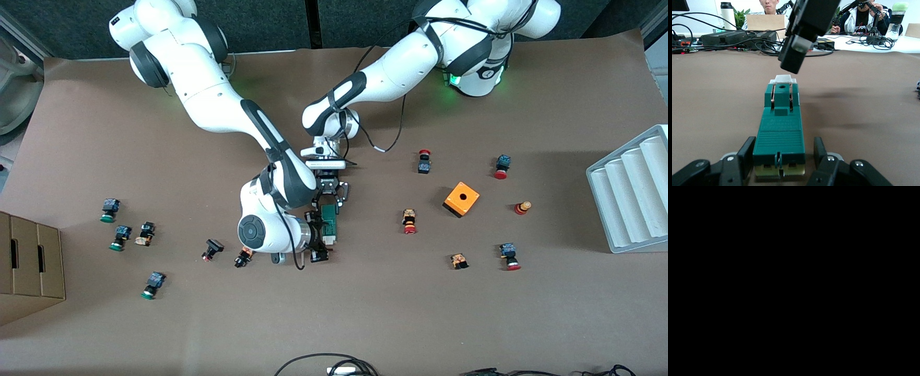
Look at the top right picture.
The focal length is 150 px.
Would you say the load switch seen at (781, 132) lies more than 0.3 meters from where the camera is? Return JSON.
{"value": false}
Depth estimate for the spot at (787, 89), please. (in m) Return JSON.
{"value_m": 0.185}
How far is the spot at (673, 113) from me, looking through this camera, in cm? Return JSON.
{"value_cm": 22.3}
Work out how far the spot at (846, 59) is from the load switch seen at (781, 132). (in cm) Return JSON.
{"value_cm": 42.7}
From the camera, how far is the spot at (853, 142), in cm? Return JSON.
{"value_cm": 17.3}
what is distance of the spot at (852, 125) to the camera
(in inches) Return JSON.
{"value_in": 7.9}
